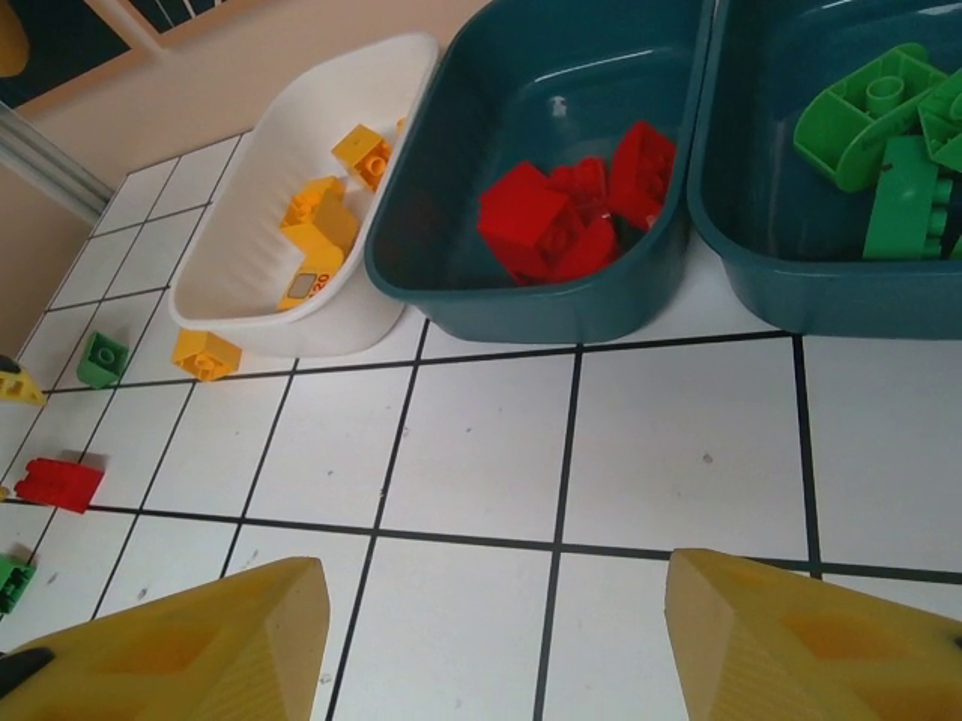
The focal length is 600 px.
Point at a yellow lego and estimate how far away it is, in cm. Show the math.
Position in the image: (202, 352)
Opposite edges: (176, 342), (235, 371)
Apparent span = sqrt((235 - 176)^2 + (371 - 342)^2) = 66 px
Actual span: about 4.4 cm
Depth = focal length * actual span / apparent span = 600 * 4.4 / 66 = 40.0 cm
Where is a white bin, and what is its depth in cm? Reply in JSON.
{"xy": [238, 269], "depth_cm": 43.1}
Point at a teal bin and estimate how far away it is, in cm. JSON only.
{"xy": [543, 81], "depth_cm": 41.3}
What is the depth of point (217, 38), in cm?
52.5
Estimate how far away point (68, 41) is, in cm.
55.8
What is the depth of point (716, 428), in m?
0.254
